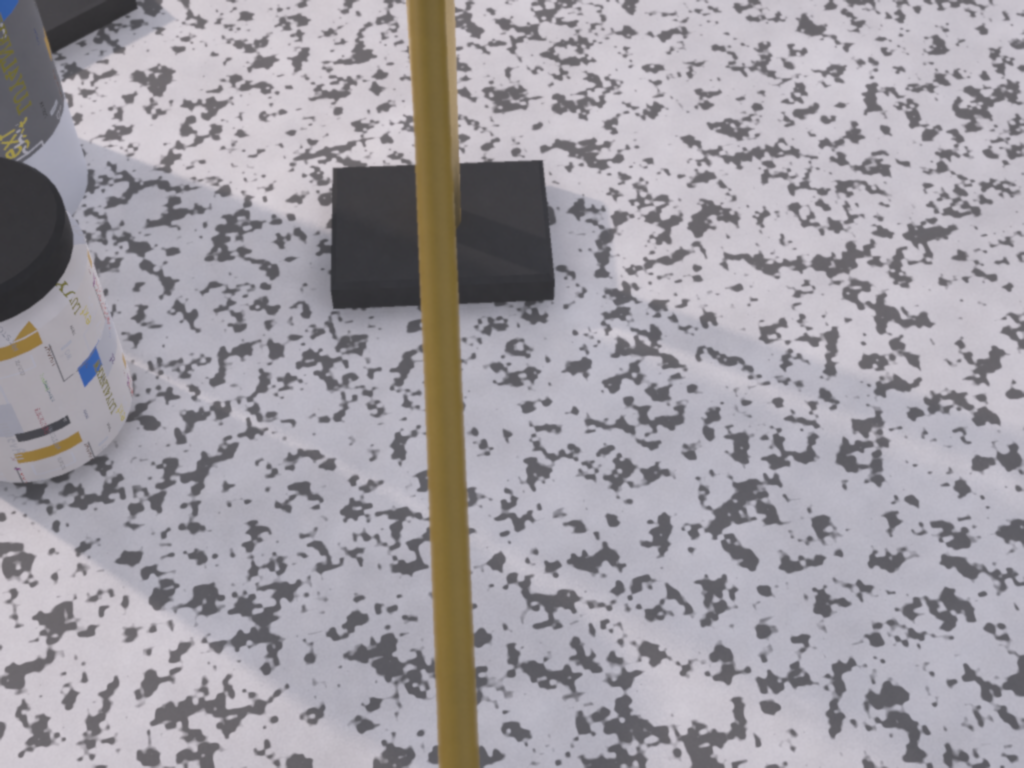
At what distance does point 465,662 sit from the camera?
23.1 cm

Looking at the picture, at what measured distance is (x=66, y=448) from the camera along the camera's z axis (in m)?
0.49

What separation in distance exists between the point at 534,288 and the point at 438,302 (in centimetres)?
30.1

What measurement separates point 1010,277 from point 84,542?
351 millimetres

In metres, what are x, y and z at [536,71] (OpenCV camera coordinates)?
(0.010, -0.132, 0.628)

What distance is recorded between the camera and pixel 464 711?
0.23 metres

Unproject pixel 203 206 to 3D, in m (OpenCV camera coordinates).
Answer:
(-0.121, -0.069, 0.581)

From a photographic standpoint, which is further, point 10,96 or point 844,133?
point 844,133

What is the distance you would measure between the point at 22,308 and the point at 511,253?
0.18 metres

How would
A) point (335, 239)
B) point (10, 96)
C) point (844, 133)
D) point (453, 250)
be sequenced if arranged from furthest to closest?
1. point (844, 133)
2. point (335, 239)
3. point (10, 96)
4. point (453, 250)

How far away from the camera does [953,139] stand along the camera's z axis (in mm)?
606

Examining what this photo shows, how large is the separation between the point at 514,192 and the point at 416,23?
0.31 meters

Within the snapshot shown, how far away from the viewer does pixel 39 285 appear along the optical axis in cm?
44.0

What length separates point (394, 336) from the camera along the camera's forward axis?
0.54 meters

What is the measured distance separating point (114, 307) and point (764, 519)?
0.25 metres

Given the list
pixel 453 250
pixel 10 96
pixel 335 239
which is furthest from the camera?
pixel 335 239

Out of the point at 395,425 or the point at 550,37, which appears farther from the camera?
the point at 550,37

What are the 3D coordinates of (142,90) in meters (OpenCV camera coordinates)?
(-0.154, -0.122, 0.619)

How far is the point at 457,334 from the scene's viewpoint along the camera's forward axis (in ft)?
0.81

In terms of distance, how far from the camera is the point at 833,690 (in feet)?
1.52

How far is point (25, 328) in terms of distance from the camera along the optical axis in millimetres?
444

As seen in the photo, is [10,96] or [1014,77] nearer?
[10,96]

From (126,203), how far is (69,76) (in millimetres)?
80
